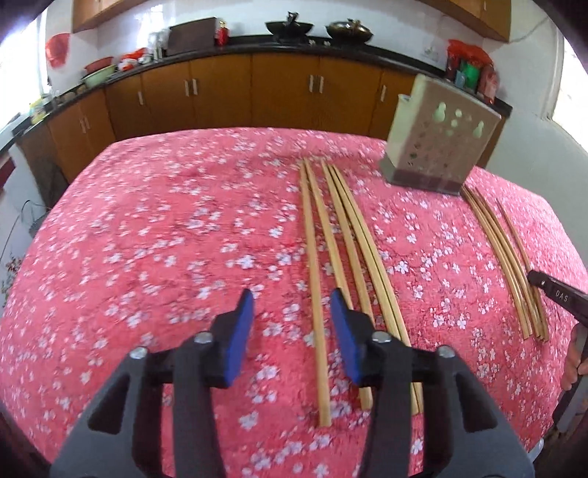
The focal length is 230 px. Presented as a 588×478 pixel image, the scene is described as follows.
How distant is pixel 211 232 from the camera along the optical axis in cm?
19.0

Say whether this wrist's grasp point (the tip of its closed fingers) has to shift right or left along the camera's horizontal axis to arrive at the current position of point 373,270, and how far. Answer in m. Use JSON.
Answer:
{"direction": "right", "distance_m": 0.065}

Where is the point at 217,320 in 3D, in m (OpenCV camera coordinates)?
(-0.033, 0.035, 0.090)

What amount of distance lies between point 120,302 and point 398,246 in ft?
0.806

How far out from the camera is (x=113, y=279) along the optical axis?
0.148 m

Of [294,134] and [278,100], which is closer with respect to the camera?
[294,134]

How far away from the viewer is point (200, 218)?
20.0 centimetres

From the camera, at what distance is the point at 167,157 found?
272 millimetres

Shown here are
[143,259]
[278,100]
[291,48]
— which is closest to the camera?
[143,259]

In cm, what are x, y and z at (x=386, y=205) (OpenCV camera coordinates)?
(10.3, -3.8, 23.0)

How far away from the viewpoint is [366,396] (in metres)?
0.109

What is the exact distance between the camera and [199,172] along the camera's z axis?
0.814 ft

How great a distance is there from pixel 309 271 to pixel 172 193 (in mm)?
173

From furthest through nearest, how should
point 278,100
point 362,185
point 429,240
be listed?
point 278,100 > point 362,185 > point 429,240

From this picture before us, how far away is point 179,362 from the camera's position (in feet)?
0.204

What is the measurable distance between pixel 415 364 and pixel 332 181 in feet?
0.692

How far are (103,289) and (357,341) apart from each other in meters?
0.198

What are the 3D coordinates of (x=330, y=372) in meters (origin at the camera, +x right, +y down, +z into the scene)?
(0.024, 0.084, 0.124)

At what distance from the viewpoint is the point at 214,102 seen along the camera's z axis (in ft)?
3.820

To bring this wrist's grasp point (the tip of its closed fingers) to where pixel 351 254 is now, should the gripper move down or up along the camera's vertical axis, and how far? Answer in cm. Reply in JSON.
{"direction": "up", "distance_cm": 2.3}

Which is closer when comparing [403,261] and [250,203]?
[403,261]

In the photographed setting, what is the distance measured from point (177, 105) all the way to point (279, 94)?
2.234 feet

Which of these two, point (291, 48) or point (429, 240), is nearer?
point (429, 240)

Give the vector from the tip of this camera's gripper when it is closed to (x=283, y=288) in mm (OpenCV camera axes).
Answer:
(-7, 0, 30)

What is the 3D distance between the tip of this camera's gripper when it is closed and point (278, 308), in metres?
0.025

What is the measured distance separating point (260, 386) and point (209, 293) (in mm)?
75

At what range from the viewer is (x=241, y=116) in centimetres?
125.5
